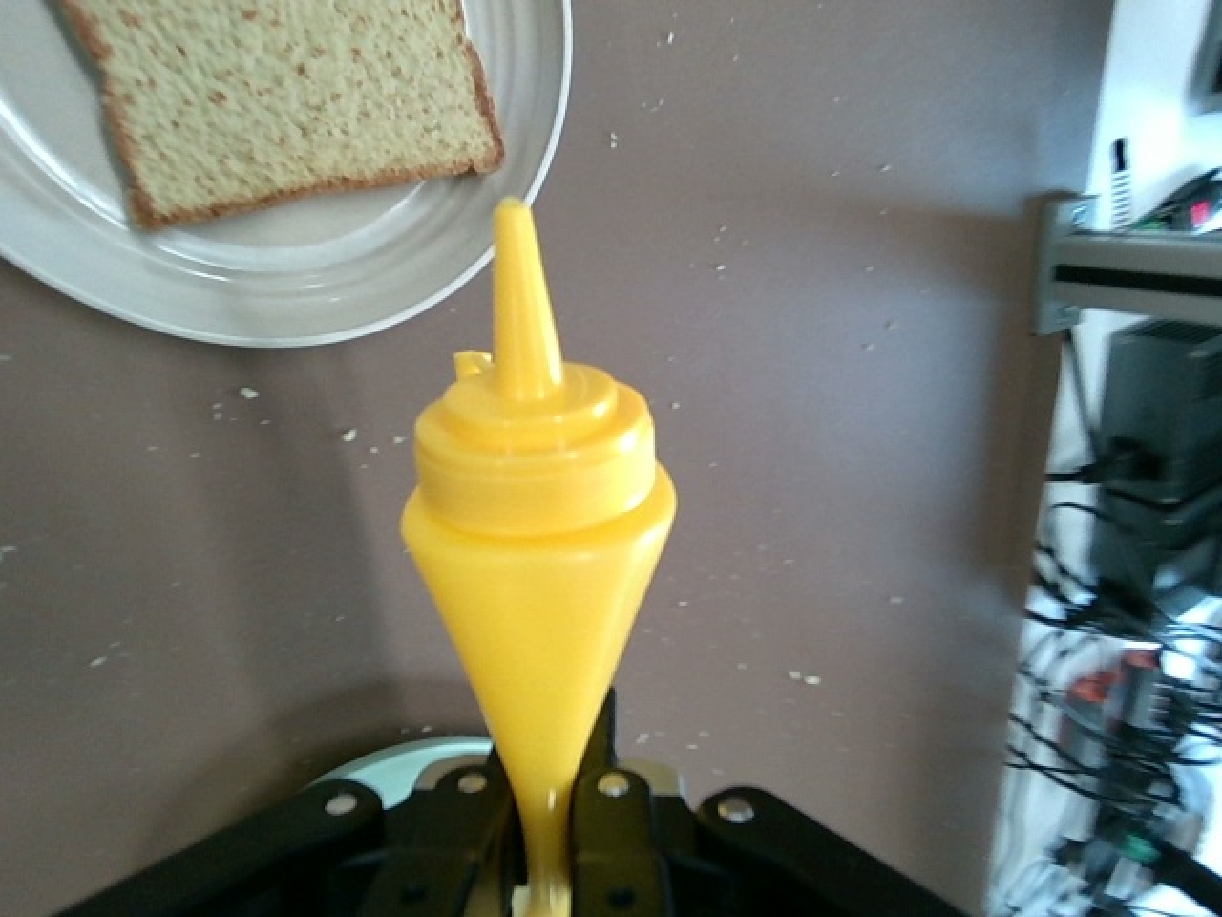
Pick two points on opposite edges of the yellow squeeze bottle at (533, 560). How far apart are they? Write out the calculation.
Actual size ≈ 3.7 cm
Edge pixels: (401, 526), (645, 590)
Size in the image = √((645 − 401)² + (590 − 526)²) = 252 px
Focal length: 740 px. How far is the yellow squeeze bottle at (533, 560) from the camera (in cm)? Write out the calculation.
Depth = focal length × actual size / size in the image = 740 × 3.7 / 252 = 10.9 cm
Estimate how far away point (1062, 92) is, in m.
0.414
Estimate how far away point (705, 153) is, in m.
0.321
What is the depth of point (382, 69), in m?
0.230
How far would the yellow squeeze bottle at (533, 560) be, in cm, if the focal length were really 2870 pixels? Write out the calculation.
Depth = focal length × actual size / size in the image = 2870 × 3.7 / 252 = 42.1 cm
